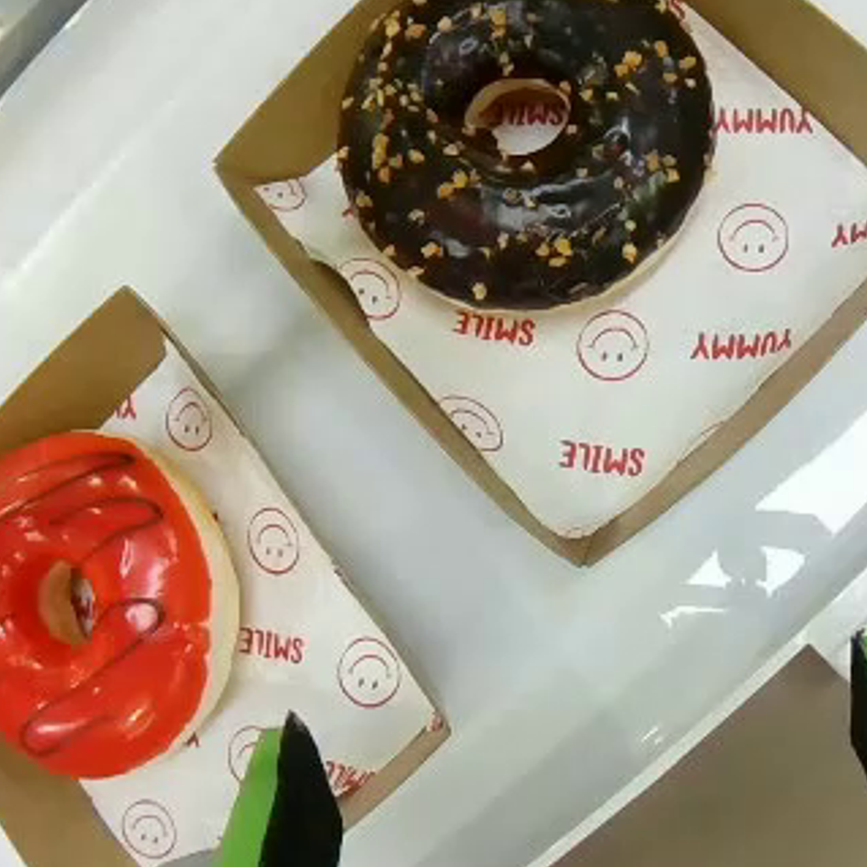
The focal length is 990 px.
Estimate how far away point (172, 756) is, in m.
0.258
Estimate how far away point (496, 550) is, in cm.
24.5
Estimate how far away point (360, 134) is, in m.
0.232
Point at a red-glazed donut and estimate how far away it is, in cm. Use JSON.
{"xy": [69, 509], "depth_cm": 24.4}
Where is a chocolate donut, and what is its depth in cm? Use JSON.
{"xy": [542, 226], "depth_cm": 22.2}
